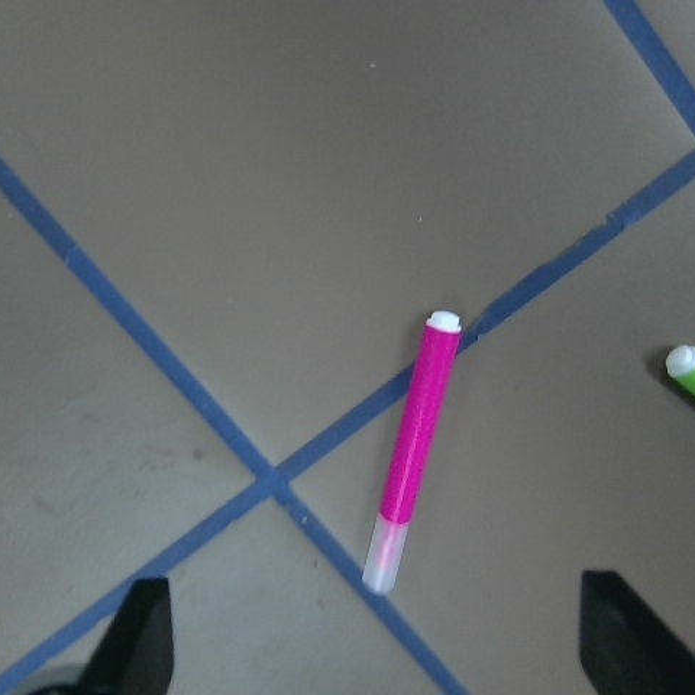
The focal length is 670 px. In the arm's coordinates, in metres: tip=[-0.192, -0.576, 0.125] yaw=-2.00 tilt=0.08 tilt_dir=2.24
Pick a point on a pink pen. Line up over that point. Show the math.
Pink pen: at (442, 329)
Where the gripper would land: (360, 419)
Error right in the image ≈ 0.035 m
Error up in the image ≈ 0.041 m
Image right, in the arm's axes = (cos(yaw), sin(yaw)) = (cos(-2.00), sin(-2.00)) = (-0.416, -0.909)
Image up, in the arm's axes = (-sin(yaw), cos(yaw)) = (0.909, -0.416)
Move = error right · image right + error up · image up = 0.035 · (-0.416, -0.909) + 0.041 · (0.909, -0.416) = (0.023, -0.049) m
Goal = tip + move = (-0.192, -0.576) + (0.023, -0.049) = (-0.169, -0.625) m
Length of the move = √(0.023² + (-0.049)²) = 0.054 m
Lined up before moving (within 0.02 m)? 0.054 ≥ 0.02, so no
